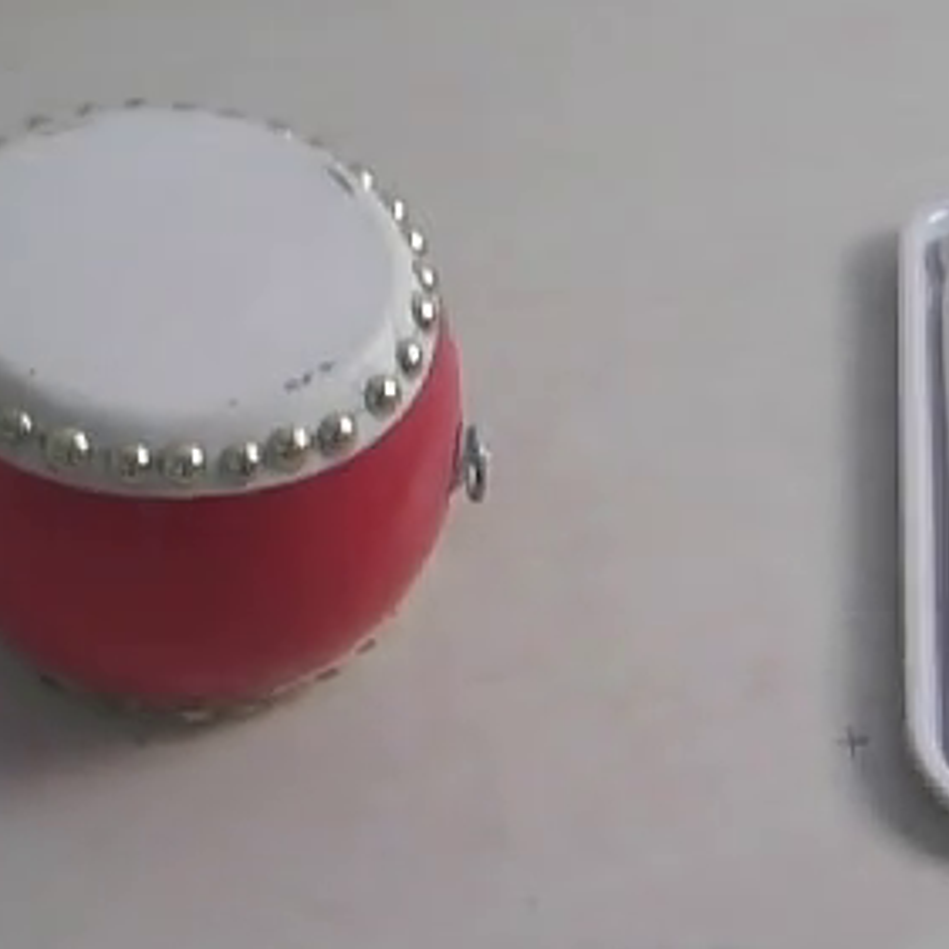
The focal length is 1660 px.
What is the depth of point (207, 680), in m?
0.410
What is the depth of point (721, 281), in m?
0.574
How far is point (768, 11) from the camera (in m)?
0.673
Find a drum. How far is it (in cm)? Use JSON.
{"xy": [163, 366], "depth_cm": 36.4}
